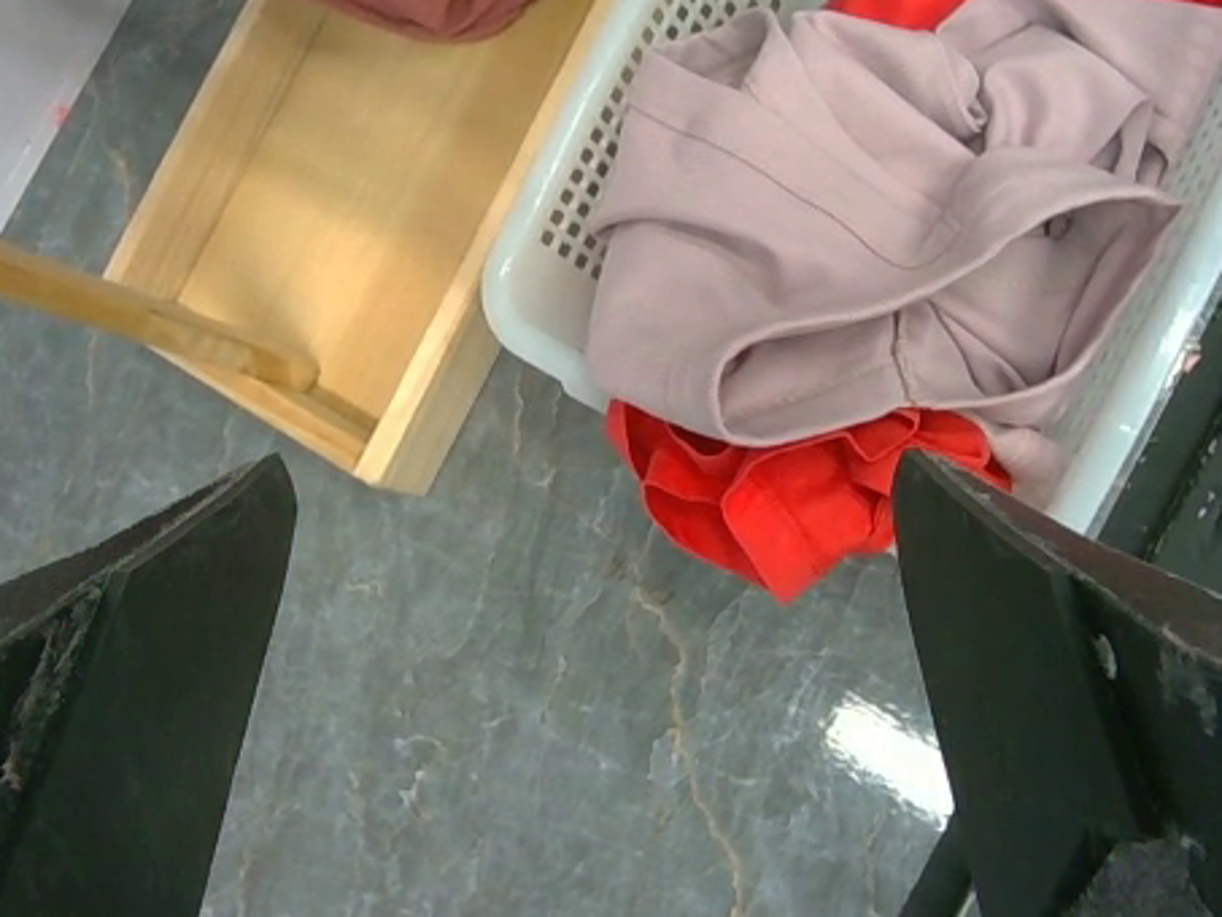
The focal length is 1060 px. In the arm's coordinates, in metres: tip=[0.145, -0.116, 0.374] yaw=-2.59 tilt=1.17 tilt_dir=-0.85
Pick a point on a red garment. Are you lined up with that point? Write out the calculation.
Red garment: pixel (775, 516)
Where the gripper would land, going straight down: (891, 577)
Offset right in the picture ≈ -0.024 m
Offset up in the picture ≈ 0.017 m
Picture right, in the arm's axes = (cos(yaw), sin(yaw)) = (cos(-2.59), sin(-2.59)) = (-0.852, -0.524)
Picture up, in the arm's axes = (-sin(yaw), cos(yaw)) = (0.524, -0.852)
Move = offset right × picture right + offset up × picture up = -0.024 × (-0.852, -0.524) + 0.017 × (0.524, -0.852) = (0.029, -0.002) m
Goal = tip + move = (0.145, -0.116) + (0.029, -0.002) = (0.174, -0.118) m
Length of the move = √(0.029² + (-0.002)²) = 0.029 m
Lined up (within 0.02 m)? 0.029 ≥ 0.02, so no
